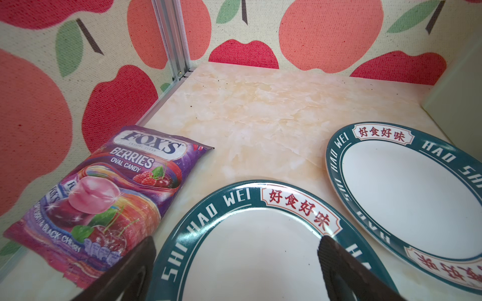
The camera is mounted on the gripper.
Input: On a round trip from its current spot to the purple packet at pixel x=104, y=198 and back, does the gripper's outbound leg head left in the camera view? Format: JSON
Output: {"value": "yes"}
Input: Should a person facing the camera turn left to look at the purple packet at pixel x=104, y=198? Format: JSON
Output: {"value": "no"}
